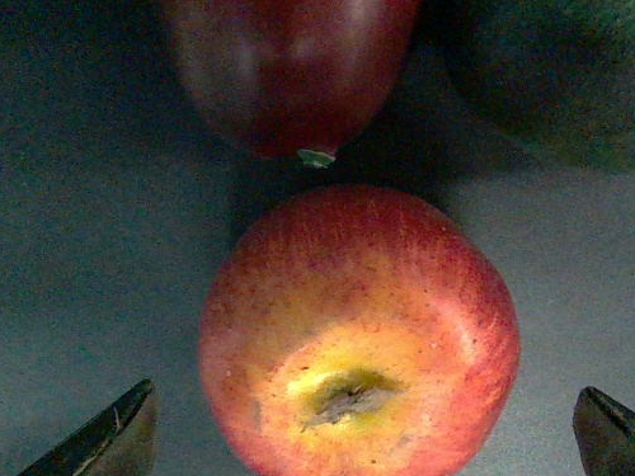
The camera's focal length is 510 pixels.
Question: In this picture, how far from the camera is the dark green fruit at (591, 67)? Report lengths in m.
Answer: 0.09 m

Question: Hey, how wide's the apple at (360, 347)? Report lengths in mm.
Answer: 73 mm

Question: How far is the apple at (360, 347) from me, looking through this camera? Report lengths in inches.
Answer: 4 in

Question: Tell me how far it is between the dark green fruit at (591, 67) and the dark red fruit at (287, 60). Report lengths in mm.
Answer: 58 mm

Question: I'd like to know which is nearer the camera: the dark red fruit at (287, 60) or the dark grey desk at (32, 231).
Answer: the dark red fruit

